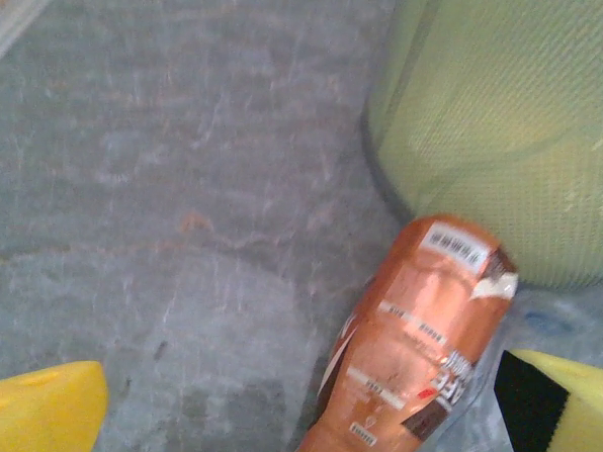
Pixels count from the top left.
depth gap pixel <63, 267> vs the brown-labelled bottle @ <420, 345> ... 4.8 cm
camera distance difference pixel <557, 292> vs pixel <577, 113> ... 10.8 cm
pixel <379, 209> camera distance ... 24.8 cm
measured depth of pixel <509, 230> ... 19.2 cm
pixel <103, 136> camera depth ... 24.9 cm
